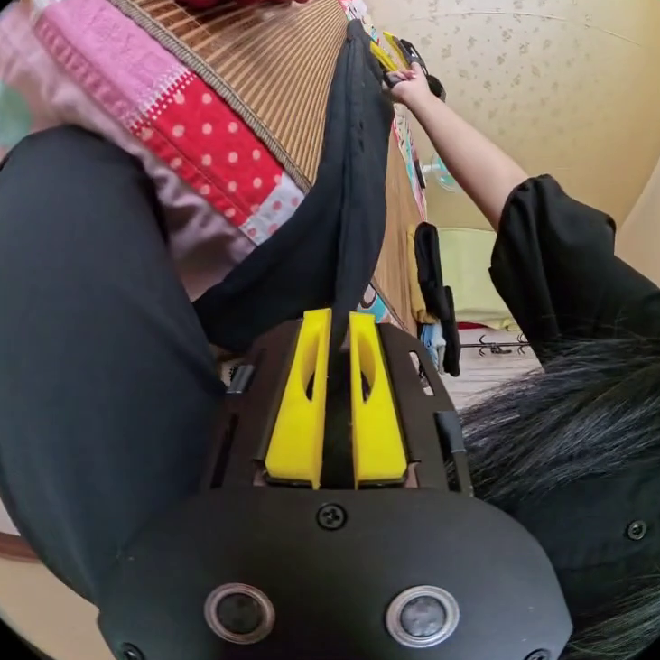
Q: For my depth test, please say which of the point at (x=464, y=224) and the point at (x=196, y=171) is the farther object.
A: the point at (x=464, y=224)
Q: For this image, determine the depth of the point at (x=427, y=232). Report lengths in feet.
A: 3.0ft
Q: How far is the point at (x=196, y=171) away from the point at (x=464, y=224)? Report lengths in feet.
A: 9.1ft
